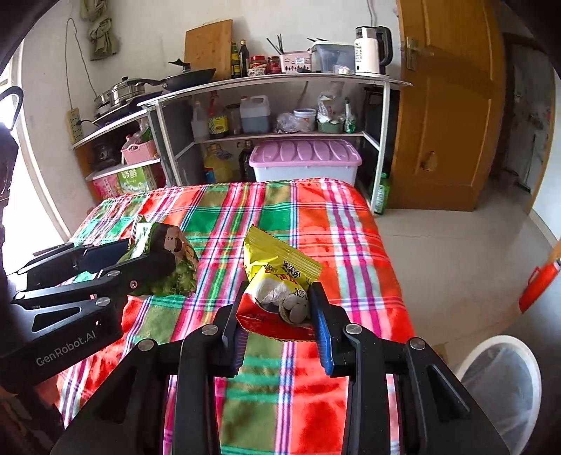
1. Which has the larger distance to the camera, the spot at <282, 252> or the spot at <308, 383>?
The spot at <308, 383>
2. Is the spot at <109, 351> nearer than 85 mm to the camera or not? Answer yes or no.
No
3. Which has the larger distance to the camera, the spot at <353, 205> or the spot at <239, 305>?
The spot at <353, 205>
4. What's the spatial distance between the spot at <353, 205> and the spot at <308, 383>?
247 mm
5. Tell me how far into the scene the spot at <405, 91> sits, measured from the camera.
701 mm
